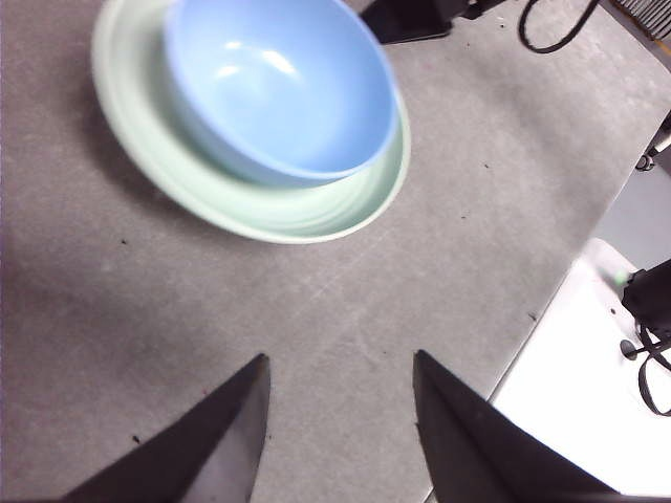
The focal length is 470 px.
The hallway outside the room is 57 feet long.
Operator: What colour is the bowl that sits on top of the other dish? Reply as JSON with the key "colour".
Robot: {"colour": "blue"}
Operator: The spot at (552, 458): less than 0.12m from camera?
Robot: yes
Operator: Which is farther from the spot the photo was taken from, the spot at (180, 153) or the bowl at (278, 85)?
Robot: the bowl at (278, 85)
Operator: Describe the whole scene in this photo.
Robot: A bowl rests in a wider pale dish on a greyish-brown surface, near the top of the view. Two dark gripper fingers reach in from the bottom edge. Black equipment and a cable show at the top, and there is a white area with more dark equipment at the right.
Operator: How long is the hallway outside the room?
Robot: The hallway outside the room is 57 feet long.
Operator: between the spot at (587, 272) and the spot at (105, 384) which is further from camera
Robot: the spot at (587, 272)
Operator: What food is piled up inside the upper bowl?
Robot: There is no food in the upper bowl; it is empty.
